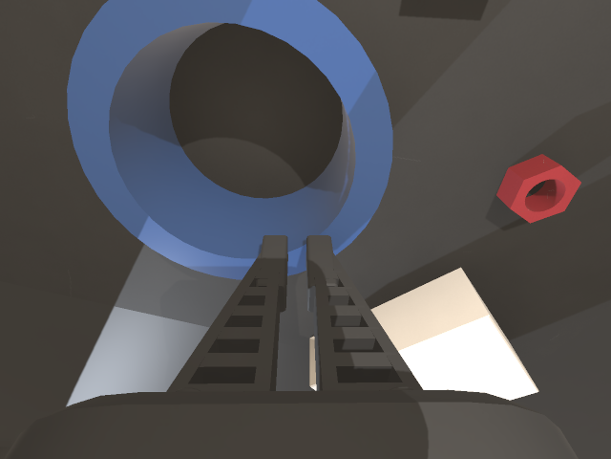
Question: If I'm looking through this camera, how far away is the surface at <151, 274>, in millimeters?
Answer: Depth: 191 millimeters.

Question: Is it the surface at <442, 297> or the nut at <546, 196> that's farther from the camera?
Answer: The surface at <442, 297>.

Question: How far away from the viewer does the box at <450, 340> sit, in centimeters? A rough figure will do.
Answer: 16 centimeters or so.

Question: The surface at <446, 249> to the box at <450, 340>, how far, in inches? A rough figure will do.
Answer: Around 2 inches, point to point.

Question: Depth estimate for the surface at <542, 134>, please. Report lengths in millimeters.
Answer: Maybe 139 millimeters.

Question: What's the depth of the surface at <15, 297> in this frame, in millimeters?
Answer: About 206 millimeters.

